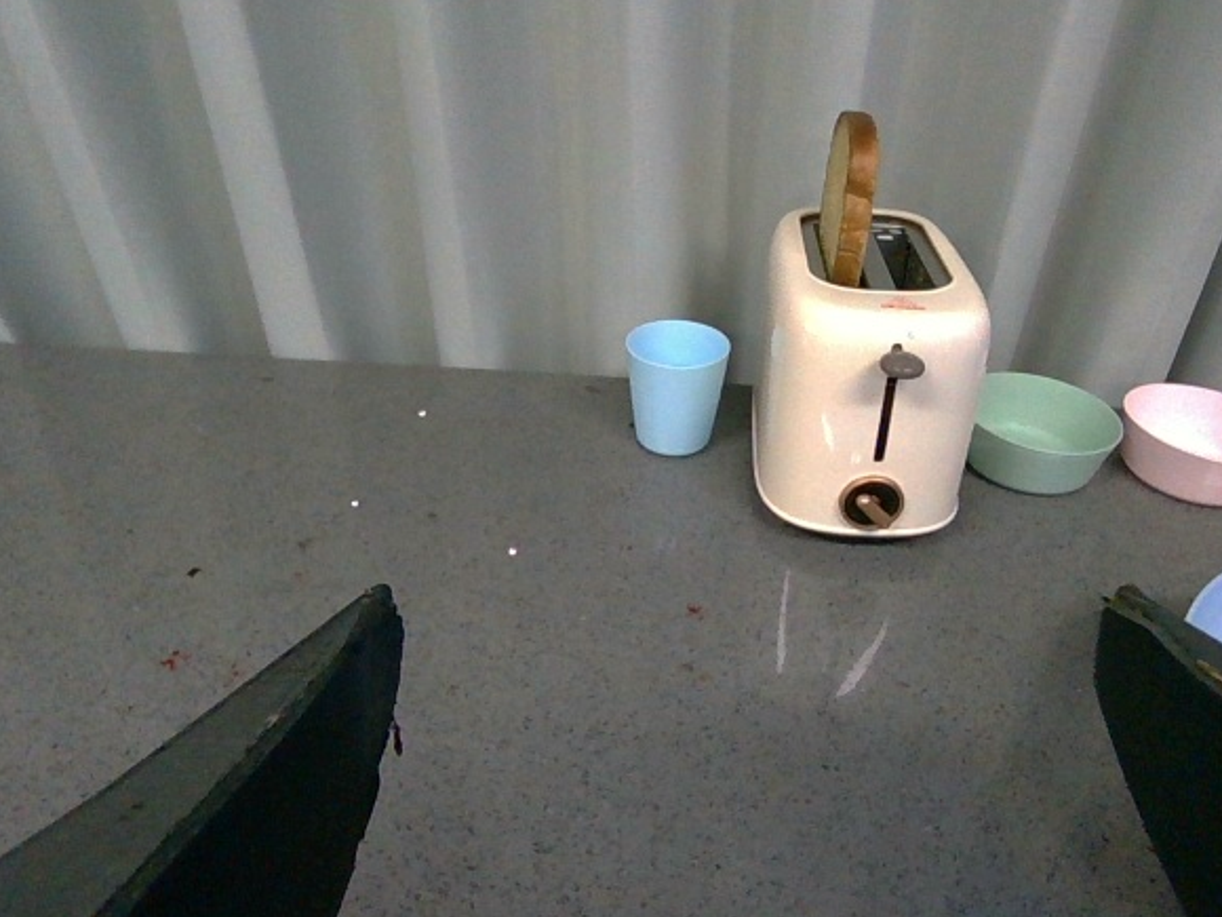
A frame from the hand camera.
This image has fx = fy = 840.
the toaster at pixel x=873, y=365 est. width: 13 cm
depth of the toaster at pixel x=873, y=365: 48 cm
